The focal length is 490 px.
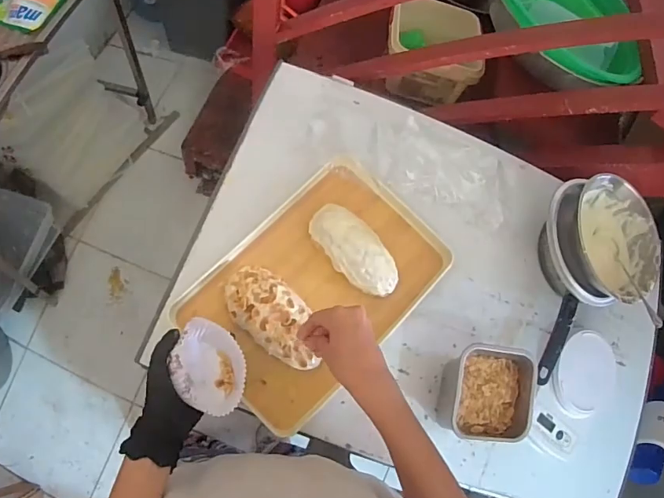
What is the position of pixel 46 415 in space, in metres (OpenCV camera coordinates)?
(-0.814, 0.502, 1.182)

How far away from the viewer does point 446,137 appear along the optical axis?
2.484 ft

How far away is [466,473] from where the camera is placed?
60.8cm

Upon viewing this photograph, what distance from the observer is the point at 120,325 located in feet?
4.373

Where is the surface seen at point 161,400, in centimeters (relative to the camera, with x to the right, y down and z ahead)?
(-17.3, 16.0, 46.5)

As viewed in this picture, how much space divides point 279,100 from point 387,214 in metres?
0.247

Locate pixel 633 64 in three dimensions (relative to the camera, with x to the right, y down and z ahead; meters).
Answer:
(0.606, -0.341, 0.758)

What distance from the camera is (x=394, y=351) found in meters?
0.643

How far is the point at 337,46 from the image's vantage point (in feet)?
4.844

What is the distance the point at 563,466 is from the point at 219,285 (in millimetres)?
574

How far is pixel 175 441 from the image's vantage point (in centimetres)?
45.4

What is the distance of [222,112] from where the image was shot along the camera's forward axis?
1.438 metres

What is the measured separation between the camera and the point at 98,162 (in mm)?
1331

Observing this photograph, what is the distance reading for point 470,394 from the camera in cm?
58.0

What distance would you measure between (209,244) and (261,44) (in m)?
0.392

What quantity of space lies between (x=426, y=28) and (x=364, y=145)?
1.526ft
